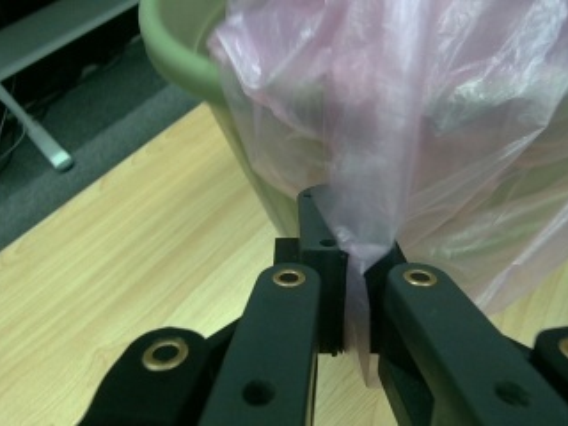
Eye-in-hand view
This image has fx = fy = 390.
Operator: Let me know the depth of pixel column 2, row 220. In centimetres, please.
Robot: Depth: 138.4 centimetres.
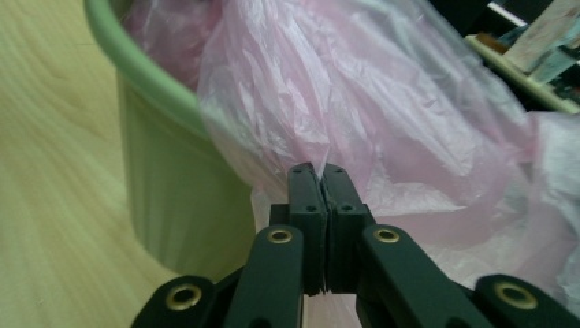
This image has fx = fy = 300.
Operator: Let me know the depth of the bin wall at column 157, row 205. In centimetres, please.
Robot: Depth: 20.0 centimetres.
